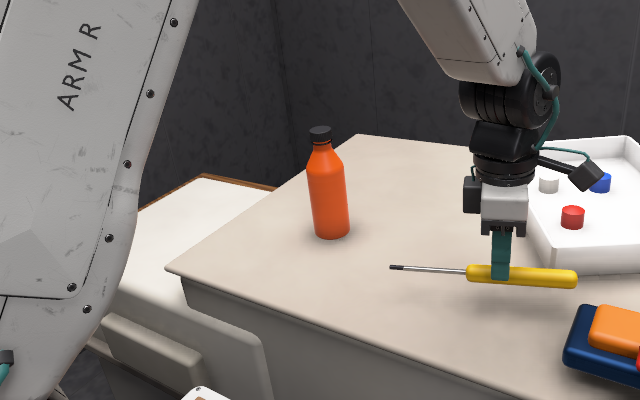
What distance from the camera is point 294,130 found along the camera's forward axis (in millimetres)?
2676

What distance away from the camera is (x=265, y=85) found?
8.160ft

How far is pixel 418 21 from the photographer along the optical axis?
1.509ft

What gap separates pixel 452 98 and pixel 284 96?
0.863 m

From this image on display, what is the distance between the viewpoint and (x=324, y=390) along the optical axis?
77.0 centimetres

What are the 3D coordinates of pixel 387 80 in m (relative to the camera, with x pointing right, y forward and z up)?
(0.286, 2.256, 0.507)

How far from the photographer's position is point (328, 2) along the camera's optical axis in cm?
225.0

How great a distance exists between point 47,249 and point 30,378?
0.208 ft

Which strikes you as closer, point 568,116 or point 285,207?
point 285,207

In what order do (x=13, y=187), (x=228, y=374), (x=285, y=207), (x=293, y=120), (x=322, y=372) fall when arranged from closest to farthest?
1. (x=13, y=187)
2. (x=322, y=372)
3. (x=228, y=374)
4. (x=285, y=207)
5. (x=293, y=120)

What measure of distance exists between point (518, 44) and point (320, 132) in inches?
14.12

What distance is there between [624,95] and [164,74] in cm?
189.9

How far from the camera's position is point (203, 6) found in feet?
6.896

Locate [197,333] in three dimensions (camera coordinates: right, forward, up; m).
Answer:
(-0.205, 0.888, -0.223)

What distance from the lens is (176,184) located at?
7.029ft

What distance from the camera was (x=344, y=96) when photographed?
7.925 ft

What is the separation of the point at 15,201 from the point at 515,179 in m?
0.488

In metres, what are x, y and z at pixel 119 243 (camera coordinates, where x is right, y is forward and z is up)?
(-0.096, 0.254, -0.021)

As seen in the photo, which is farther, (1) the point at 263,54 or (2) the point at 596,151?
(1) the point at 263,54

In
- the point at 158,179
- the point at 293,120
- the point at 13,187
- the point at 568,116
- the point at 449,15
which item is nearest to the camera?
the point at 13,187

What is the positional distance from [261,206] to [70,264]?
76.3 cm

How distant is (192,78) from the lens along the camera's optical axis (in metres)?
2.118

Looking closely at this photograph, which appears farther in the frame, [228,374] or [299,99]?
[299,99]
